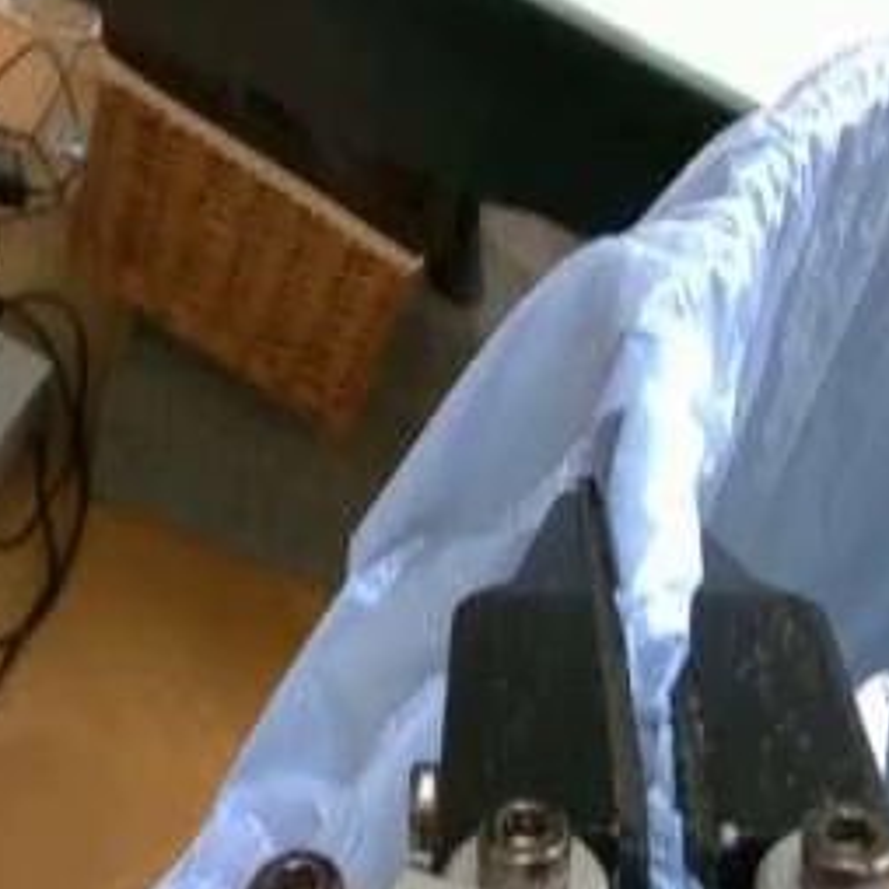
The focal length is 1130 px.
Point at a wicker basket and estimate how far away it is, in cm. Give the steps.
Pixel: (211, 239)
Endpoints: (175, 333), (279, 166)
Size in the image = √((279 − 175)² + (333 − 166)²) = 197 px
Physical size ≈ 17.2 cm
Distance = focal length × physical size ÷ size in the image = 1130 × 17.2 ÷ 197 = 98.7 cm
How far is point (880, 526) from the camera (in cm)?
22.3
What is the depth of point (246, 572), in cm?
113.3
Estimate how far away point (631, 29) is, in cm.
24.3
